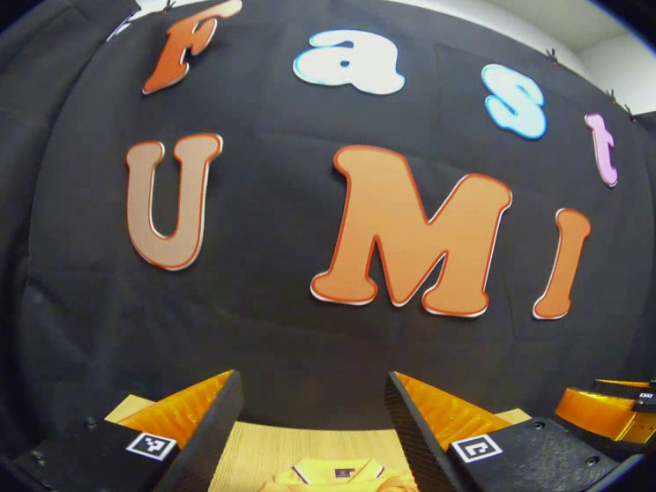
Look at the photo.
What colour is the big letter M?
The letter M is orange with a darker reddish-orange edge.
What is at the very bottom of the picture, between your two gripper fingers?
A yellow collared shirt
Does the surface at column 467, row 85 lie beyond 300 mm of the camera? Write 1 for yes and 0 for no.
1
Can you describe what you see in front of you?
A dark cloth backdrop hangs behind a light wooden table, with large colourful letters on it spelling 'Fast' and 'UMI'. A folded yellow garment with a collar lies on the table at the bottom of the view. Two black and orange gripper fingers with square black-and-white markers reach in from the bottom.
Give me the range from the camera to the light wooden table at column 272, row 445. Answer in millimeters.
477
